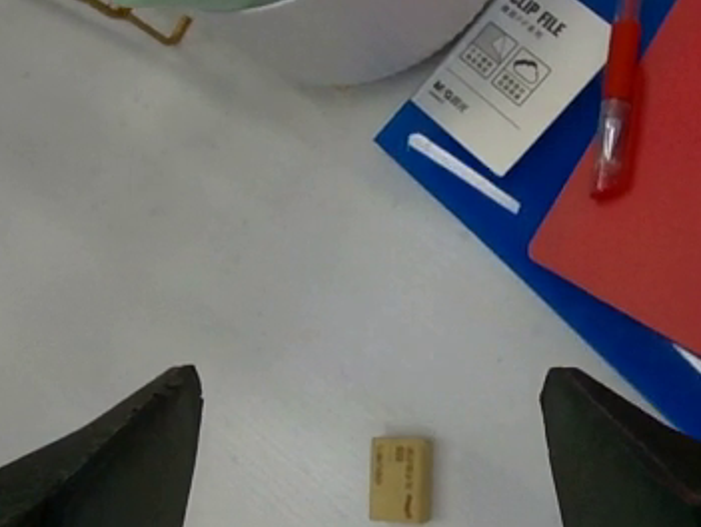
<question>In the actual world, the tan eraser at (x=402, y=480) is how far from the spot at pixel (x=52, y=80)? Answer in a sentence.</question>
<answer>The 3D distance between the tan eraser at (x=402, y=480) and the spot at pixel (x=52, y=80) comes to 0.297 meters.</answer>
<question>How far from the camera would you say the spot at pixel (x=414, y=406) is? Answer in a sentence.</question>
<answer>In camera coordinates, the spot at pixel (x=414, y=406) has a depth of 0.315 meters.</answer>
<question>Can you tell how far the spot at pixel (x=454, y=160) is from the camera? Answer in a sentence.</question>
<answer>From the viewpoint of this photo, the spot at pixel (x=454, y=160) is 0.315 meters away.</answer>
